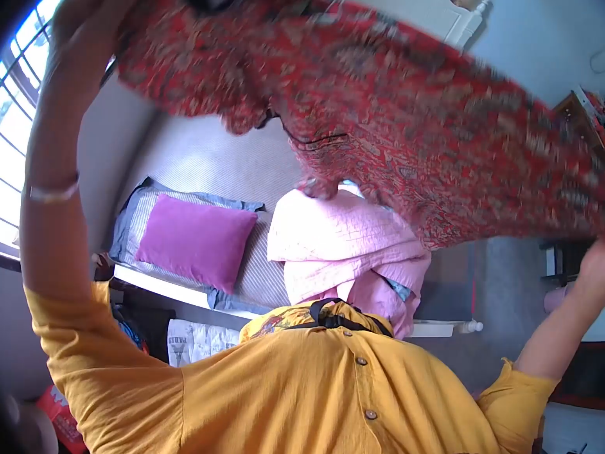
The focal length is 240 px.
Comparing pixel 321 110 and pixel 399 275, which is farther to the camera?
pixel 399 275

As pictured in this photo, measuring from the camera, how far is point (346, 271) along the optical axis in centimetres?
64.9

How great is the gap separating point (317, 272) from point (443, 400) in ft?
1.68

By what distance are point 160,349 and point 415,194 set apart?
1.24 meters

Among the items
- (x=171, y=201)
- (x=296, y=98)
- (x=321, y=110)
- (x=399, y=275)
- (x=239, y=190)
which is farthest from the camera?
(x=239, y=190)

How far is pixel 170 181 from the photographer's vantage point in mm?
1010

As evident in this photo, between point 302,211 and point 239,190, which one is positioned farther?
point 239,190

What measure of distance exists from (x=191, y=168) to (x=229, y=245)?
0.54 meters

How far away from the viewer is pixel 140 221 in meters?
0.84

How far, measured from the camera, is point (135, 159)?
37.64 inches

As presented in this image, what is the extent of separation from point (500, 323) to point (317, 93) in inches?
75.82

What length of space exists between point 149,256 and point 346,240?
0.67m

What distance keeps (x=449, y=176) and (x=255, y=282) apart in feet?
2.12

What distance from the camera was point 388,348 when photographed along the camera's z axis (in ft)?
0.90

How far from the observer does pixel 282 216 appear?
2.650 feet

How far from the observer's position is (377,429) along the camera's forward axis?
0.15m

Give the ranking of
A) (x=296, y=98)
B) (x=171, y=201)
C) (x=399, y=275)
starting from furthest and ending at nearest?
(x=171, y=201) > (x=399, y=275) > (x=296, y=98)

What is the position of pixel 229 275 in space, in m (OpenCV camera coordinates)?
(-0.232, 0.150, 0.732)

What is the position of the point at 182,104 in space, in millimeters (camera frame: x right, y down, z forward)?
(-124, -122, 199)

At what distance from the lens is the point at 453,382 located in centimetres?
20.8

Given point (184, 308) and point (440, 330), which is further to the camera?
point (184, 308)

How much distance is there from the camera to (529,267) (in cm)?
126.6

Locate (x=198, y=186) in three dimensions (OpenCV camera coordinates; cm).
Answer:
(-47.0, -17.9, 100.0)
